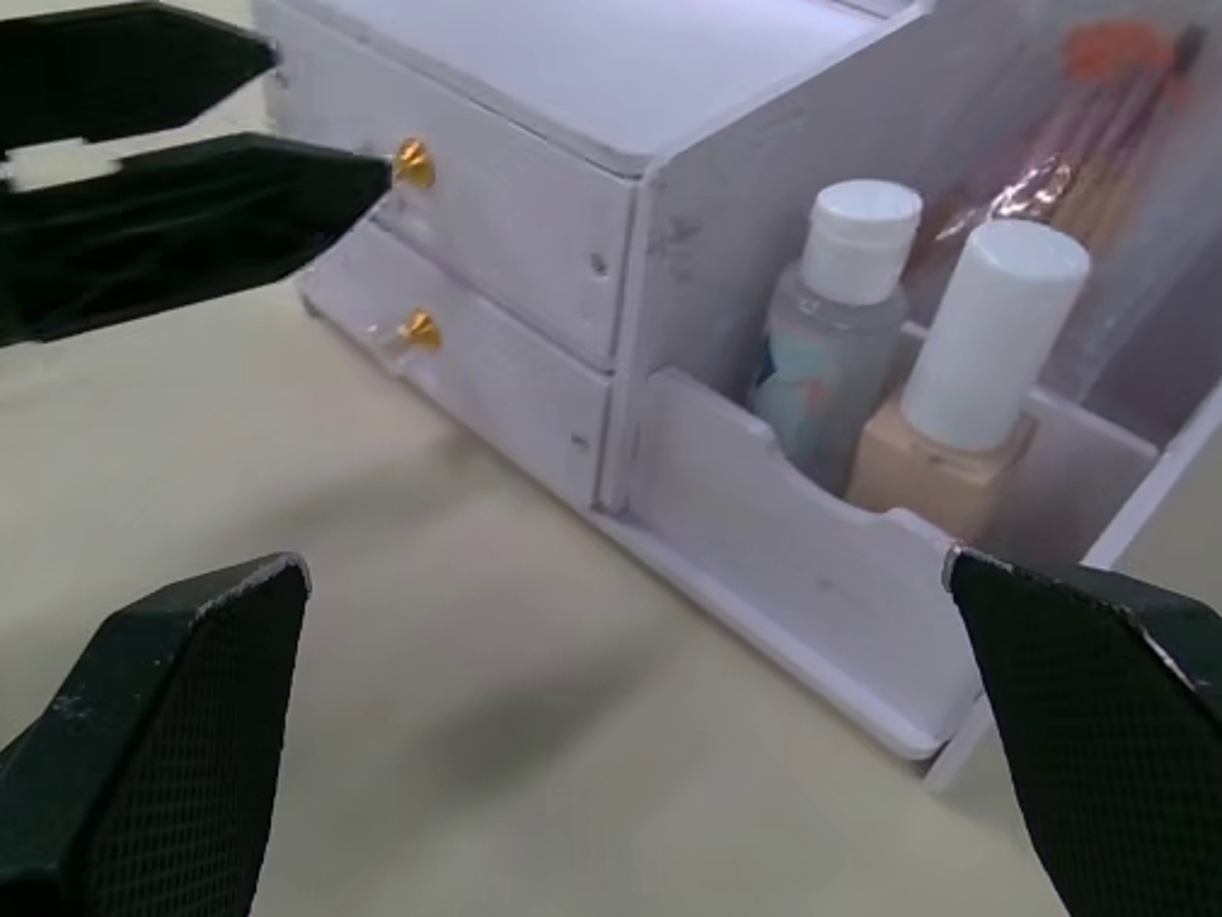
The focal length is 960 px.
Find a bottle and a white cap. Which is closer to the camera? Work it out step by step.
Bottle: at (840, 303), depth ≈ 22.1 cm
White cap: at (1022, 272), depth ≈ 18.7 cm
Compare the depths: 18.7 < 22.1
Closer to the camera: white cap
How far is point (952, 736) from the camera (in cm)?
22.9
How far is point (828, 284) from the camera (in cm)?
22.1
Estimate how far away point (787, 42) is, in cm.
26.6
